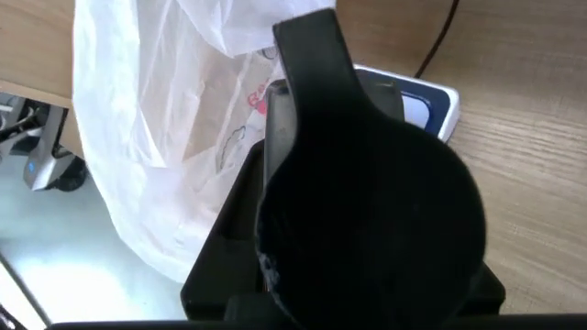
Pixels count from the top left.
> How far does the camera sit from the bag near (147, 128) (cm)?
Somewhere near 35.5 cm.
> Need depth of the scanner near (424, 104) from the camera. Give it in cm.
That's 24.4 cm.
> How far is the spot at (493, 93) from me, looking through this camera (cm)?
Its depth is about 26.0 cm.
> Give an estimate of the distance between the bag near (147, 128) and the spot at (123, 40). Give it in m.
The distance is about 0.141 m.
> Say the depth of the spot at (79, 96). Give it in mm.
It's roughly 243 mm from the lens.
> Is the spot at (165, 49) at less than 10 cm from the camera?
no
